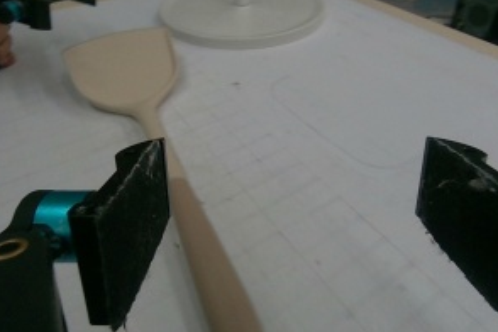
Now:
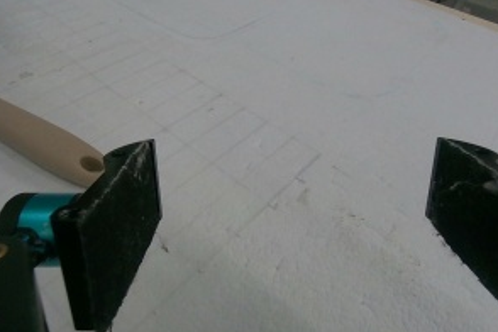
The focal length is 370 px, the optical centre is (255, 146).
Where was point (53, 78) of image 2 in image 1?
[224, 211]
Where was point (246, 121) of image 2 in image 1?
[450, 316]
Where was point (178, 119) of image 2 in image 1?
[364, 298]
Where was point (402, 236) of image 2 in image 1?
out of view
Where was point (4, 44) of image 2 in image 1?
[177, 157]
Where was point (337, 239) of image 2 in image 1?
out of view
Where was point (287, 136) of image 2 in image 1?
out of view
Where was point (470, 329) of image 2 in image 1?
out of view
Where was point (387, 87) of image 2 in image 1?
out of view
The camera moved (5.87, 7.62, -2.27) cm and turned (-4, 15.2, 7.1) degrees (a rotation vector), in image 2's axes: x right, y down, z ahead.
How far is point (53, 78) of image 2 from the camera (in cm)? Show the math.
In image 1: (224, 211)
Lens distortion: small
With the camera's turn undone = (224, 211) rotated by (4, -15.2, -7.1) degrees = (129, 197)
Parallax in y = 197 - 78 = 119 px
Pixels from centre = 197 - 146 = 51 px
Depth = (focal length * move down - pixels from centre * move ahead) / parallax = (370 * 7.62 - 51 * (-2.27)) / 119 = (2819.4 - (-115.77)) / 119 = 2935.17 / 119 = 24.7 cm
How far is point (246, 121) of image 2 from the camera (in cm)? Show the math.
In image 1: (450, 316)
Lens distortion: small
With the camera's turn undone = (450, 316) rotated by (4, -15.2, -7.1) degrees = (350, 254)
Parallax in y = 254 - 121 = 133 px
Pixels from centre = 254 - 146 = 108 px
Depth = (focal length * move down - pixels from centre * move ahead) / parallax = (370 * 7.62 - 108 * (-2.27)) / 133 = (2819.4 - (-245.16)) / 133 = 3064.56 / 133 = 23.0 cm
